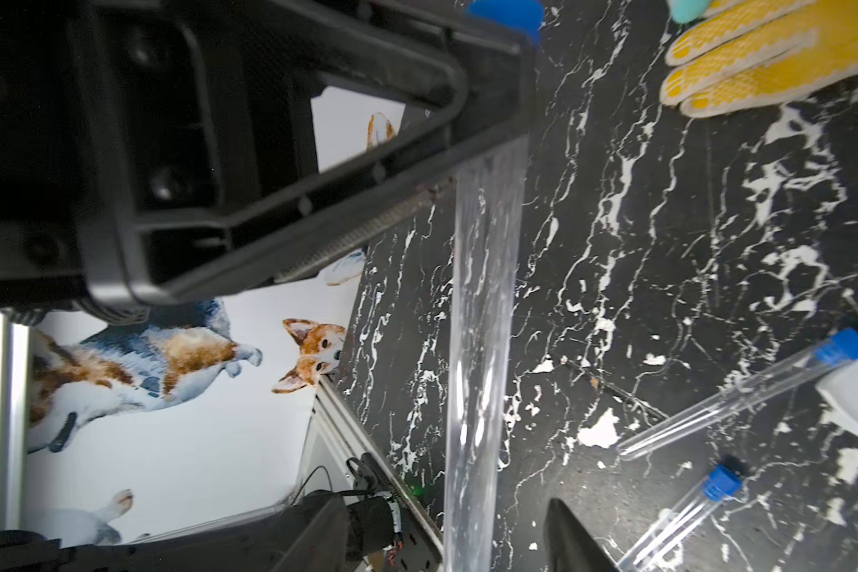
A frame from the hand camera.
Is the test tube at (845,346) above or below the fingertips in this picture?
above
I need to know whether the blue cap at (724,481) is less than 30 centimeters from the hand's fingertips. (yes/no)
yes
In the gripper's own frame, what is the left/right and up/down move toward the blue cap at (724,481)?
right: 18.4 centimeters / down: 10.7 centimeters
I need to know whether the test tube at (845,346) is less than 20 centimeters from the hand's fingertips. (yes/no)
no
